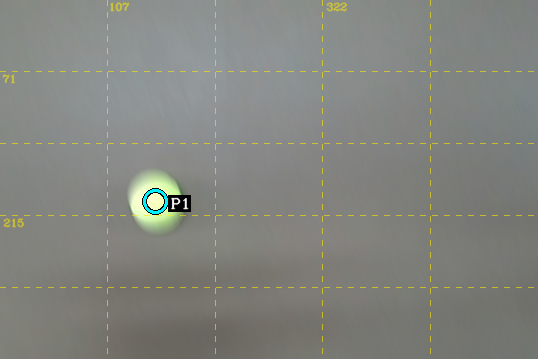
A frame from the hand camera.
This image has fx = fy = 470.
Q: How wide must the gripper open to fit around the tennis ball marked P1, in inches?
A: 2.6 inches
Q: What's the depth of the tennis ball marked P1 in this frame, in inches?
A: 22.5 inches
